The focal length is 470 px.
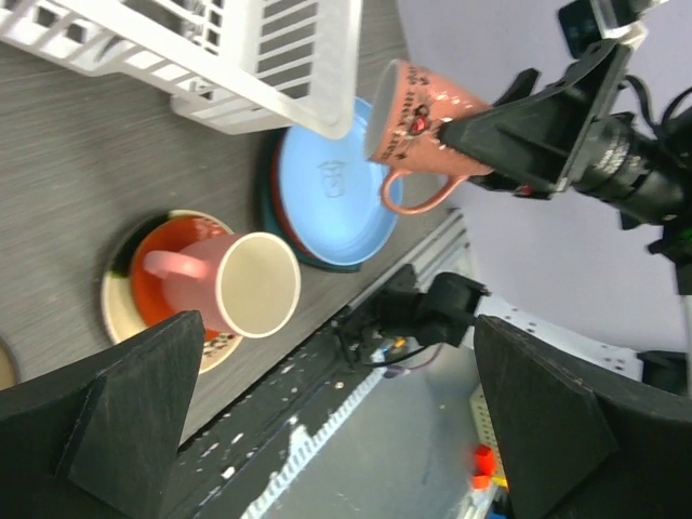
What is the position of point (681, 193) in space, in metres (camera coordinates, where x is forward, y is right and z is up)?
(0.342, 0.248, 0.049)

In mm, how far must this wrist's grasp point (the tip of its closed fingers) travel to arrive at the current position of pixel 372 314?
510

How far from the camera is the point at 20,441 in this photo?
6.5cm

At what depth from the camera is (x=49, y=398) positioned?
0.077 metres

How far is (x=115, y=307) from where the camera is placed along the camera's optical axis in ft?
1.227

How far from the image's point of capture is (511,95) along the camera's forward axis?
0.371 metres

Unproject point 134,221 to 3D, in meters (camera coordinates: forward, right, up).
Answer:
(0.406, -0.185, 0.033)

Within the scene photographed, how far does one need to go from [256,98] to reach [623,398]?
30.7 centimetres

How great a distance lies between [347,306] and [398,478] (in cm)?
29.2

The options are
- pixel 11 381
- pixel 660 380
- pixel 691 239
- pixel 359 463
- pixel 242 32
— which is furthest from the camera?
pixel 359 463

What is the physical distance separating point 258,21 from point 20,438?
1.639 ft

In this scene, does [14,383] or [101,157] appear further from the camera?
[101,157]

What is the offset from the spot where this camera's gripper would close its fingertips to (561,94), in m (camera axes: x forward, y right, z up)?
(0.142, 0.139, 0.122)

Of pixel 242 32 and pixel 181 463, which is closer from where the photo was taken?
pixel 181 463

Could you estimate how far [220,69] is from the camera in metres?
0.305

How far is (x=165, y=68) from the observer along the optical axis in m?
0.341

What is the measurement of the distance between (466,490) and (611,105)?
798 millimetres

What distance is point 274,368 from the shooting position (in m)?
0.533

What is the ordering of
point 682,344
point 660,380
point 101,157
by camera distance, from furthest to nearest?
1. point 682,344
2. point 660,380
3. point 101,157

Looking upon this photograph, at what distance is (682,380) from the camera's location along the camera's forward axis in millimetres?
511

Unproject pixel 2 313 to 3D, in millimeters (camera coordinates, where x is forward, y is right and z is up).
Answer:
(330, -245, -38)

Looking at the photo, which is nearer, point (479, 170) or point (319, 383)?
point (479, 170)

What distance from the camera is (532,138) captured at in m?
0.295

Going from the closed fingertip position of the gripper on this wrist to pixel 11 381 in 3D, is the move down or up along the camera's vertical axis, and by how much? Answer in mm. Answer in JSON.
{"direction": "down", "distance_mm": 56}

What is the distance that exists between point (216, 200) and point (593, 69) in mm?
344

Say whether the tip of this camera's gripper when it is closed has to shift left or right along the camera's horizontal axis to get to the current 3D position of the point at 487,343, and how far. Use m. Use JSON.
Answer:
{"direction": "right", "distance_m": 0.044}

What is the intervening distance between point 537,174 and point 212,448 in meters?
0.387
